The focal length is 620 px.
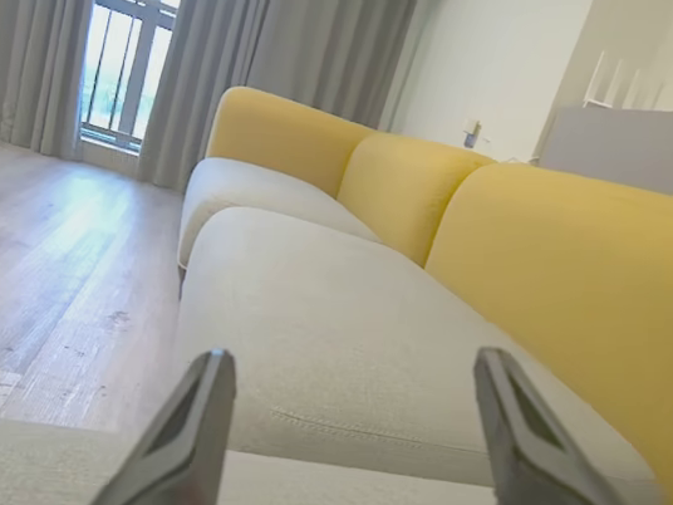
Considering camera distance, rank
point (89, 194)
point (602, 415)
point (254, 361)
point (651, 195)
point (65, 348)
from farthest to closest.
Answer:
point (89, 194)
point (65, 348)
point (651, 195)
point (602, 415)
point (254, 361)

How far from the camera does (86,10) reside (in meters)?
3.319

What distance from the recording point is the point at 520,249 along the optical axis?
1.279 m

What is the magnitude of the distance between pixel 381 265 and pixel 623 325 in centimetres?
52.3

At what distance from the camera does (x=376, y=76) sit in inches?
145.50

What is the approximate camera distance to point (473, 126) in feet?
7.897

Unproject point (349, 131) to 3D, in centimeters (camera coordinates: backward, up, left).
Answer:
(-281.5, 53.6, -6.0)

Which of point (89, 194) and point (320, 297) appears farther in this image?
point (89, 194)

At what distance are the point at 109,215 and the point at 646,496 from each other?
2.272 metres

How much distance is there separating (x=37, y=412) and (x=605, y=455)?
88.6 centimetres

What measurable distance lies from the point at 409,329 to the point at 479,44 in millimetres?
2044

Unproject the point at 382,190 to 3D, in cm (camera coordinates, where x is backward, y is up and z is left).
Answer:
(-221.3, 21.7, -16.3)

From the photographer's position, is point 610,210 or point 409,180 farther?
point 409,180

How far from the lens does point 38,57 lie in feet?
10.895

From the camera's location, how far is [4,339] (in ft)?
4.080

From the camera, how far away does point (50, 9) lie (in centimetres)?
329.5

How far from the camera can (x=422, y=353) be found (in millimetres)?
782

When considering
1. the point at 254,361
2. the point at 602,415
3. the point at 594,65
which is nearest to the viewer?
the point at 254,361

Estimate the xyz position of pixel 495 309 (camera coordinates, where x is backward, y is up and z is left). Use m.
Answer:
(-1.293, -0.122, -0.337)

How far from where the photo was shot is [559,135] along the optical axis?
185.6 cm

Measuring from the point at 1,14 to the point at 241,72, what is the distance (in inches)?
48.37

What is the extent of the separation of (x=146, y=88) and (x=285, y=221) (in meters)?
2.520

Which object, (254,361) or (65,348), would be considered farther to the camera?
(65,348)
